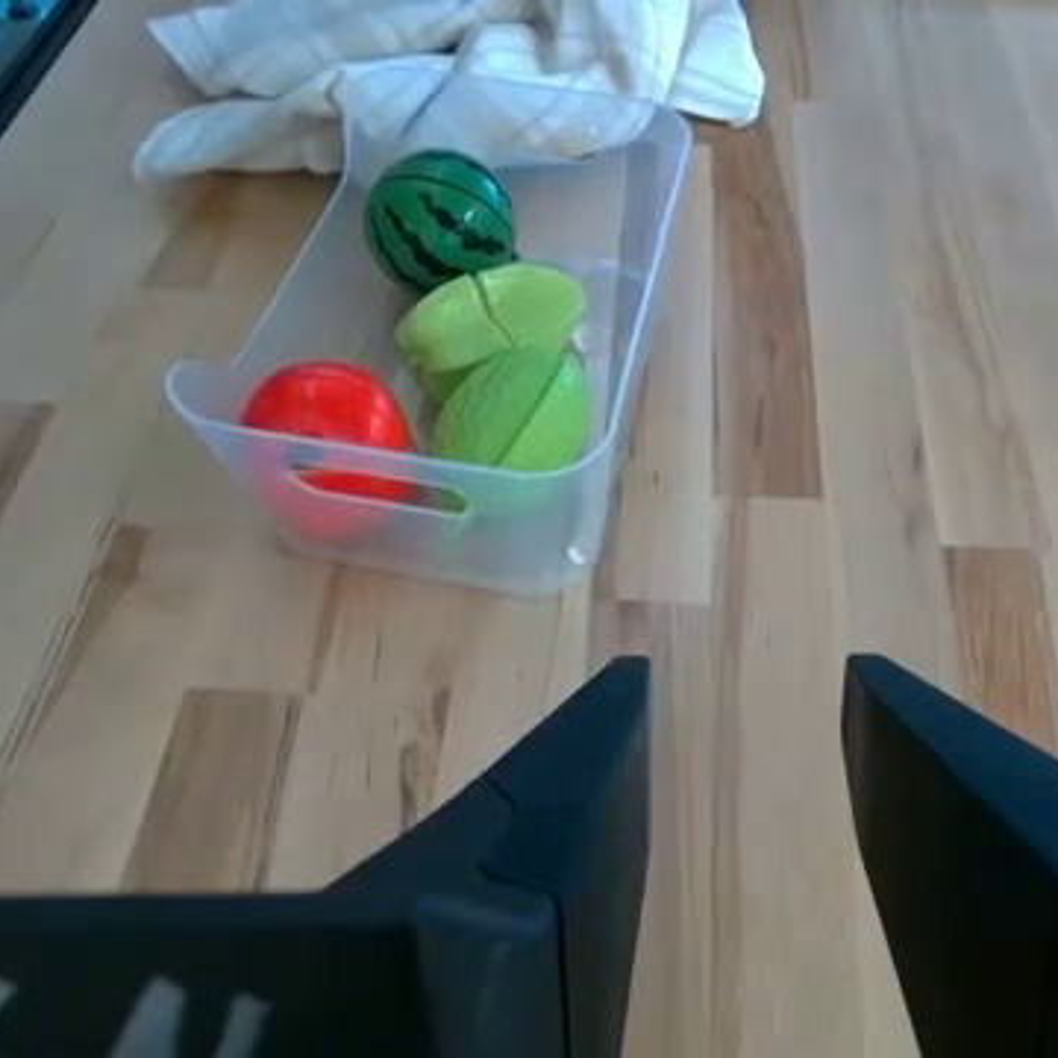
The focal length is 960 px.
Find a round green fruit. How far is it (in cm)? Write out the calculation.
Position in the image: (439, 216)
Edges: (368, 242), (503, 192)
Size in the image = √((503 − 368)² + (242 − 192)²) = 144 px
Real size ≈ 5.9 cm
Distance from the camera = focal length × real size ÷ size in the image = 960 × 5.9 ÷ 144 = 39.3 cm
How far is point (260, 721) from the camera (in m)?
0.310
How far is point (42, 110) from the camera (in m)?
0.484
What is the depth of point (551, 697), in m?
0.321
